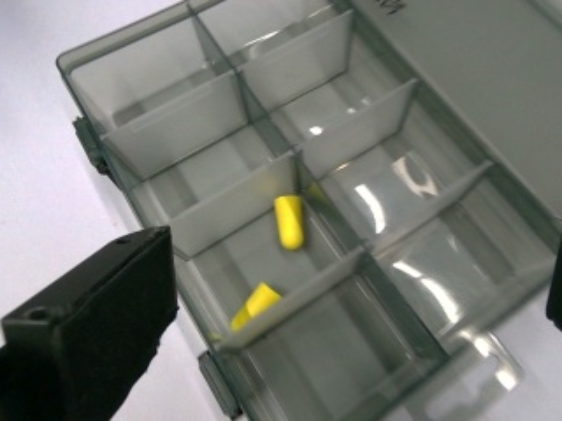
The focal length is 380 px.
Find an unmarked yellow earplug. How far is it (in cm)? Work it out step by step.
Position in the image: (288, 204)
Opposite edges: (287, 195), (292, 249)
Apparent size = sqrt((292 - 287)^2 + (249 - 195)^2) = 54 px
True size: about 2.5 cm
Distance from the camera = focal length * true size / apparent size = 380 * 2.5 / 54 = 17.6 cm
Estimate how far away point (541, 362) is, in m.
0.168
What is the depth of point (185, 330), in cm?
17.0
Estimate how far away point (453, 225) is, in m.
0.186
